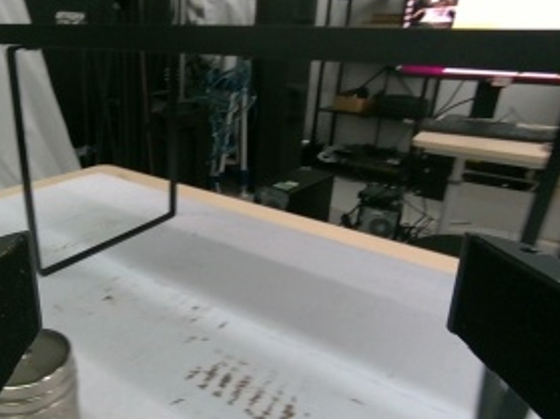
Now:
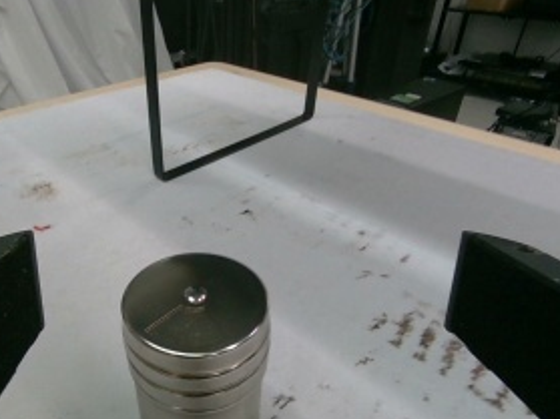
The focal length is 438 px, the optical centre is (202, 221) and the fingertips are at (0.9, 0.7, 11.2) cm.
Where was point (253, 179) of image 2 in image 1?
[118, 270]
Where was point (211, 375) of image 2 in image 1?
[35, 399]
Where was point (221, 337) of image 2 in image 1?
[41, 372]
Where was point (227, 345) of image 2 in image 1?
[44, 377]
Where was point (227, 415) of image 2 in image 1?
out of view
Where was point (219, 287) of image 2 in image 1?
[43, 345]
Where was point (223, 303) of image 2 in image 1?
[42, 351]
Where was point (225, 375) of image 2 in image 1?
[44, 398]
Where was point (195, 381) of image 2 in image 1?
[24, 404]
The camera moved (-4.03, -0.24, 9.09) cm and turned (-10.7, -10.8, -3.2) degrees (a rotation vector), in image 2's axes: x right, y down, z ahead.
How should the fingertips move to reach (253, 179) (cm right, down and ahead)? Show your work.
Same point in image 1: (118, 270)
Lens distortion: small
With the camera's turn undone = (118, 270) rotated by (10.7, 10.8, 3.2) degrees = (202, 185)
Shift in x = 202 − 253 = -51 px
Pixels from centre = 202 − 202 = 0 px
Depth = (focal length × move right − pixels from centre × move ahead) ÷ shift = (438 × (-4.03) − 0 × 9.09) ÷ (-51) = (-1765.14 − 0) ÷ (-51) = -1765.14 ÷ (-51) = 34.6 cm
Right of the camera = (x − centre x) × depth ÷ focal length = (253 − 202) × 34.6 ÷ 438 = 4.0 cm
Down from the camera = (y − centre y) × depth ÷ focal length = (179 − 221) × 34.6 ÷ 438 = -3.3 cm
From the fingertips = (right, down, depth) − fingertips = (4.0, -3.3, 34.6) − (0.9, 0.7, 11.2) = (3.1, -4.0, 23.4) cm
Would the fingertips close on that exact spot? no
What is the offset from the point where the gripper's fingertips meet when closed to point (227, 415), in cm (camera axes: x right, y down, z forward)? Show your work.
Same point in image 1: out of view, so can't triangulate
Depth ≈ 12.1 cm
Right of the camera = (x − centre x) × depth ÷ focal length = (227 − 202) × 12.1 ÷ 438 = 0.7 cm
Down from the camera = (y − centre y) × depth ÷ focal length = (415 − 221) × 12.1 ÷ 438 = 5.4 cm
From the fingertips = (right, down, depth) − fingertips = (0.7, 5.4, 12.1) − (0.9, 0.7, 11.2) = (-0.2, 4.7, 0.9) cm
Would the fingertips close on that exact spot? no
